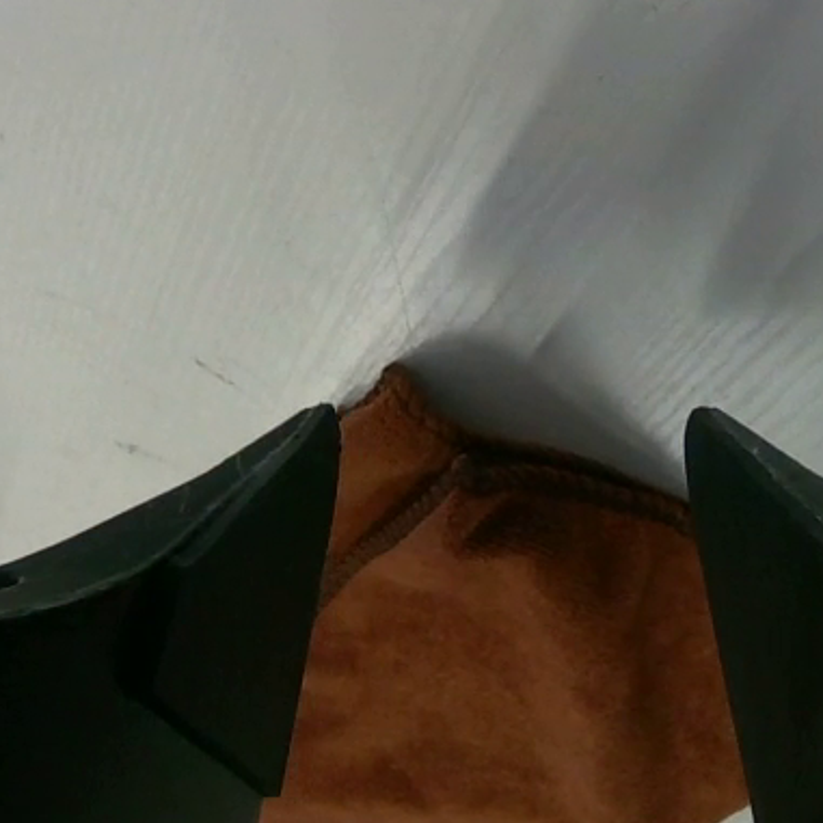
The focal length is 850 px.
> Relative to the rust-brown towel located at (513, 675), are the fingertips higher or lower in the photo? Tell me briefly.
In the photo, the fingertips appear higher than the rust-brown towel located at (513, 675).
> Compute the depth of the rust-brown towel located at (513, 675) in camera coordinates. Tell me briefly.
The rust-brown towel located at (513, 675) is at a depth of 8.8 inches.
